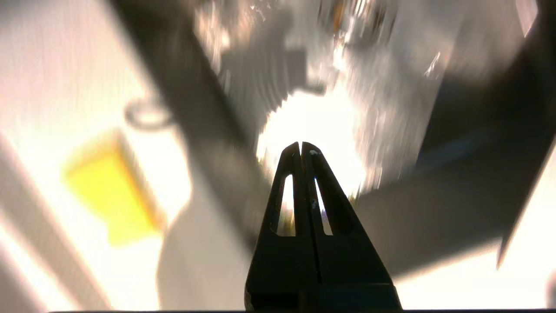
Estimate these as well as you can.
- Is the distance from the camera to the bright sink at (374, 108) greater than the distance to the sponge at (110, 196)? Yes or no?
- yes
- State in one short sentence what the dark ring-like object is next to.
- The dark ring-like object is next to the yellow block.
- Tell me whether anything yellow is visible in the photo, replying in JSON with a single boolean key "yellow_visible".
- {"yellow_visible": true}
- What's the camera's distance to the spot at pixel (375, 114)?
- 46.7 cm
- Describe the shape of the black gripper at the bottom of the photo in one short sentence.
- The black gripper tapers upward to a narrow tip, like a tall triangle with slots in it.
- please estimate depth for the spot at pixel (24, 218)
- 29.8 cm
